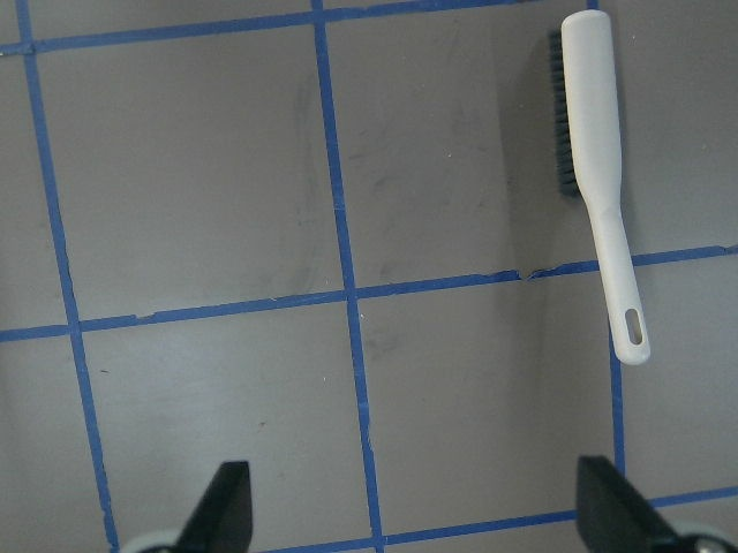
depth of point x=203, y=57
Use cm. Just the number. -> 44.6
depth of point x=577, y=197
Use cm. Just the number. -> 47.5
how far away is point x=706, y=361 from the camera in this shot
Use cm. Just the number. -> 50.0
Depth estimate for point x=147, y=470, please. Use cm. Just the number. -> 48.8
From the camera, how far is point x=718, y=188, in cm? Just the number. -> 48.0
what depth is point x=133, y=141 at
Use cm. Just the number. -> 45.2
